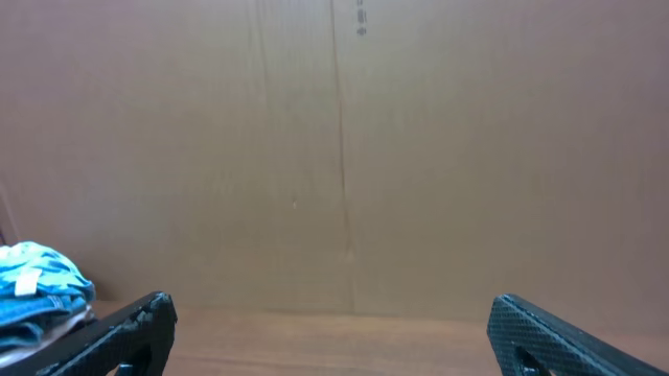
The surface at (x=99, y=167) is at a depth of 0.731 meters.
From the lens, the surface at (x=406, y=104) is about 0.577 meters away.
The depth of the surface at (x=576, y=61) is 0.512 meters.
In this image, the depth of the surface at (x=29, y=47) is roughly 0.702 meters.
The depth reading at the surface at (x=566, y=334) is 0.068 meters.
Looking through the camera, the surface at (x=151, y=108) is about 0.674 meters away.
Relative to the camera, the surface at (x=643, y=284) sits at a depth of 0.559 meters.
